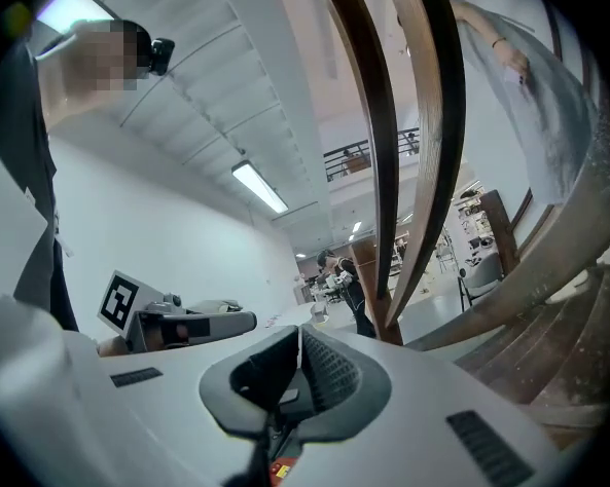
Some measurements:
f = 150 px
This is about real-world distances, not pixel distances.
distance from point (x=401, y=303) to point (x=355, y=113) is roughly four hundred nineteen centimetres
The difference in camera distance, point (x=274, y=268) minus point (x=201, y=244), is one hundred thirty-eight centimetres.
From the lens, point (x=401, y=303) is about fifty-five centimetres away.
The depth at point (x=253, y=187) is one hundred fifty-nine centimetres.
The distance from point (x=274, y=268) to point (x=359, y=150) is three hundred thirty centimetres.
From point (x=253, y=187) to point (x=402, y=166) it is three hundred ten centimetres.
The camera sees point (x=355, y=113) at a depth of two hundred ninety-eight centimetres.
